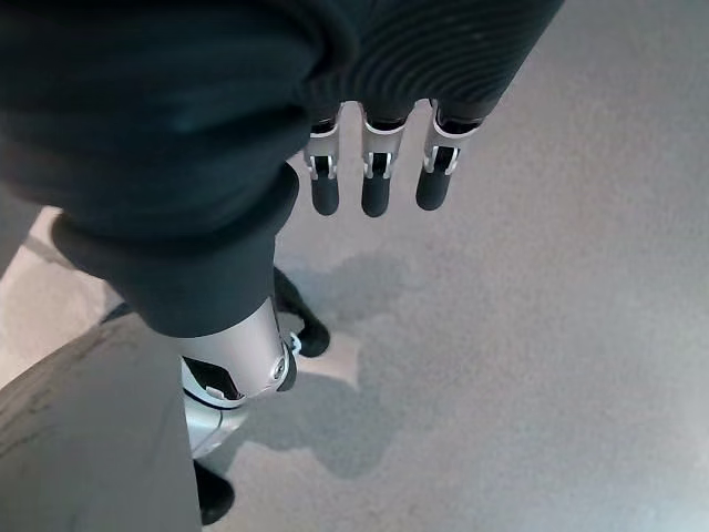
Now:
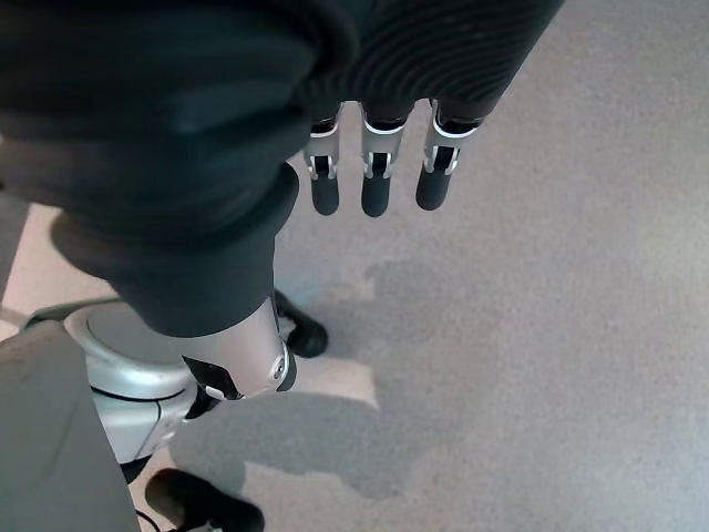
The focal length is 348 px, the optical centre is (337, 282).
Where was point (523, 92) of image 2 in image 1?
[592, 177]
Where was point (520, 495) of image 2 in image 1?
out of view
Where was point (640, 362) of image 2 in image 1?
[624, 454]
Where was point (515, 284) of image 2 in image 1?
[534, 353]
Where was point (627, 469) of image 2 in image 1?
out of view
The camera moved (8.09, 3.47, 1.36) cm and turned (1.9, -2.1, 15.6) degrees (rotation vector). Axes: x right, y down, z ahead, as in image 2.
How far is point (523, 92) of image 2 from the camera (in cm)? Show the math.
Same point in image 1: (592, 177)
Lens distortion: small
Without the rotation = (592, 177) rotated by (-1.9, 2.1, -15.6) degrees = (571, 120)
Parallax in x = 571 - 523 = 48 px
Pixels from centre = 571 - 337 = 234 px
Depth = (focal length * move right - pixels from centre * move ahead) / parallax = (348 * 8.09 - 234 * 1.36) / 48 = (2815.32 - 318.24) / 48 = 2497.08 / 48 = 52.0 cm
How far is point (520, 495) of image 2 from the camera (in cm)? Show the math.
Same point in image 1: out of view, so can't triangulate
Depth ~ 47.9 cm
